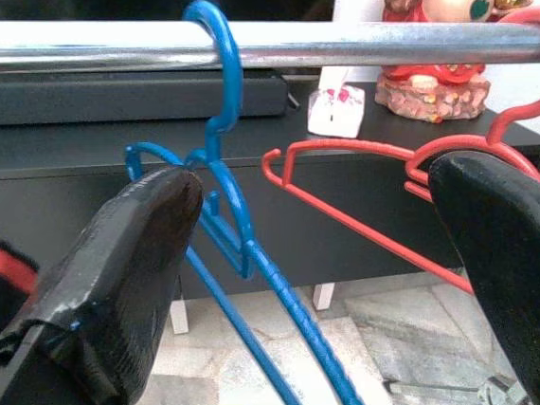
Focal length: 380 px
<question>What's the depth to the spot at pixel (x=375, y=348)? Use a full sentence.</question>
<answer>The distance between the lens and the spot at pixel (x=375, y=348) is 1009 millimeters.</answer>
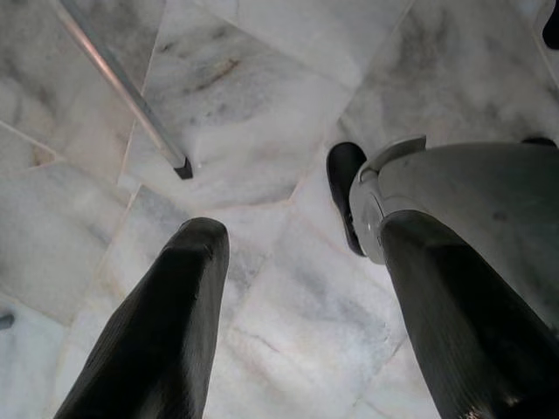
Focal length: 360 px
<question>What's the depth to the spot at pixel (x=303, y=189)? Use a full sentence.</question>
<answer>The distance between the lens and the spot at pixel (x=303, y=189) is 619 millimeters.</answer>
